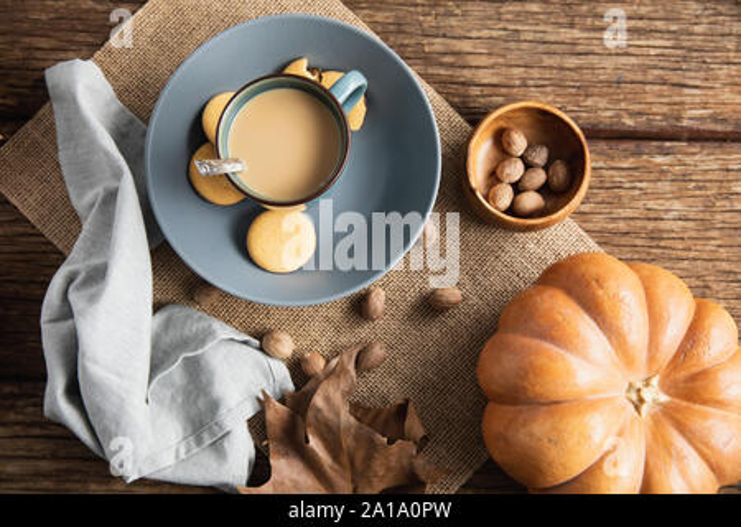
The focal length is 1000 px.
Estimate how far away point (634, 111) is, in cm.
83.7
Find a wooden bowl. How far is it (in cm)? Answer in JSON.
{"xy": [535, 134], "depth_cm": 80.8}
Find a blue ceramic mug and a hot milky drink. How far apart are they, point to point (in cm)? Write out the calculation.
Blue ceramic mug: pixel (318, 91), depth ≈ 71.7 cm
Hot milky drink: pixel (285, 144), depth ≈ 73.3 cm
Gap across the image ≈ 4.3 cm
Depth gap = 73.3 - 71.7 = 1.6 cm
Total distance = √(gap across the image² + depth gap²) = √(4.3² + 1.6²) = 4.6 cm
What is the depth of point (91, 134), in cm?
76.6
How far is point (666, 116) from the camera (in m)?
0.838
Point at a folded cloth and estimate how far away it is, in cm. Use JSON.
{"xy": [114, 328], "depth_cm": 74.9}
